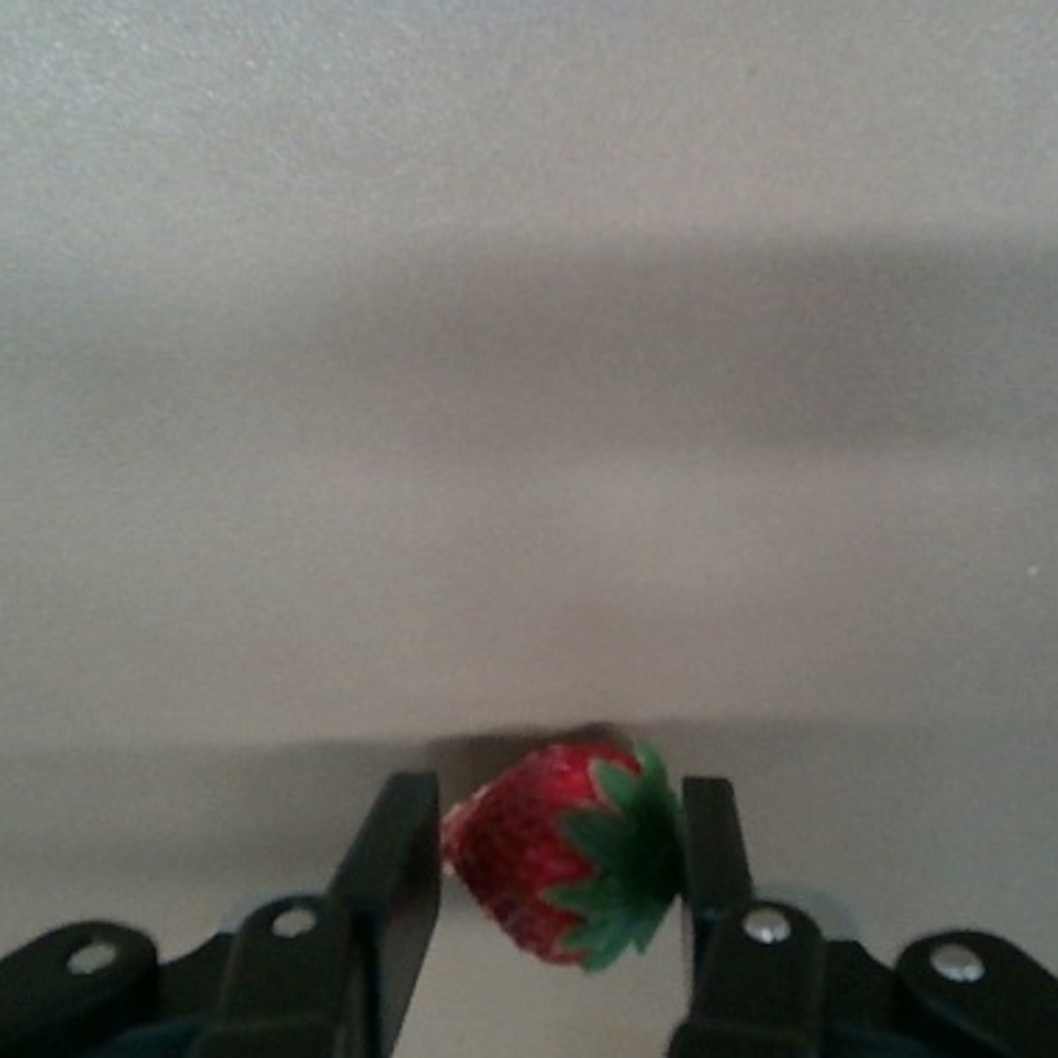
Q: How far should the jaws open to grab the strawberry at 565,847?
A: 3.0 centimetres
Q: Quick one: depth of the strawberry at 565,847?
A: 14.6 centimetres
